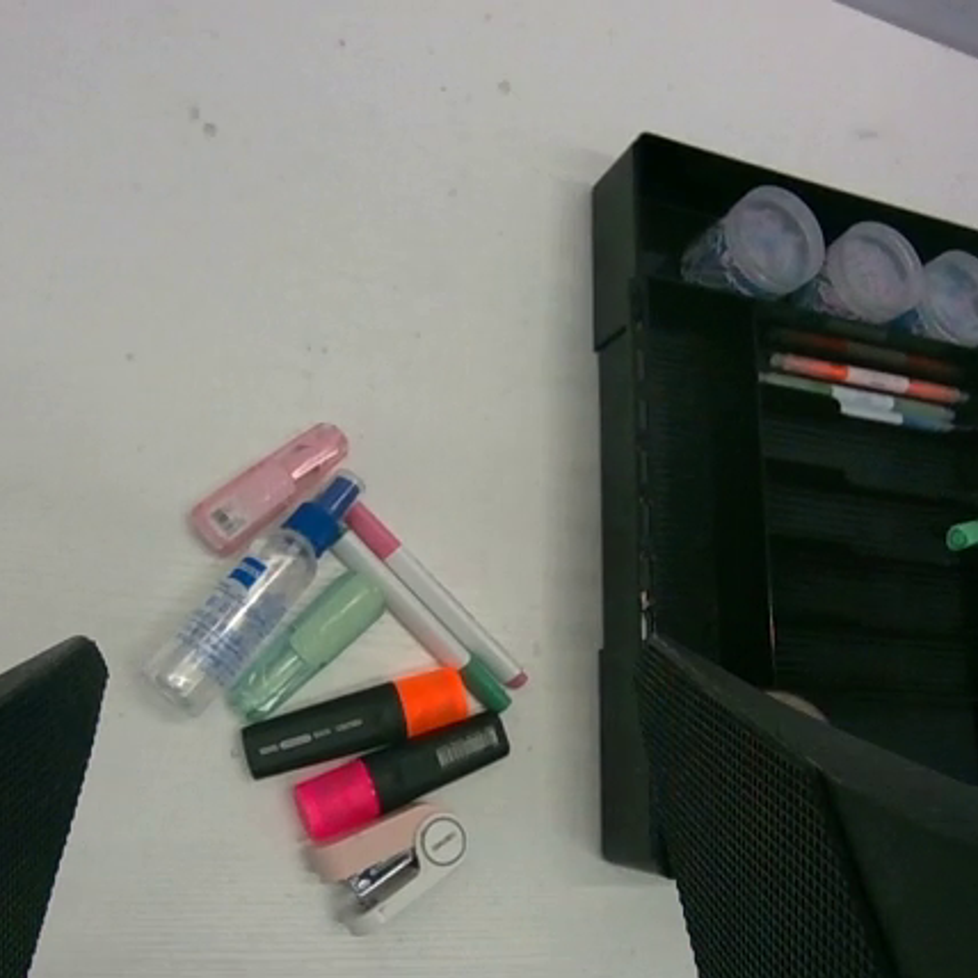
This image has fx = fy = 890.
Input: Does the blue-capped bottle at (247,606) come after or before the image centre in a right-to-left scan?
Output: after
Input: If the pink-tipped pen at (430,599) and the blue-capped bottle at (247,606) were both pushed rightward across the camera's view, which of the blue-capped bottle at (247,606) or the pink-tipped pen at (430,599) would be in the lead?
Output: the pink-tipped pen
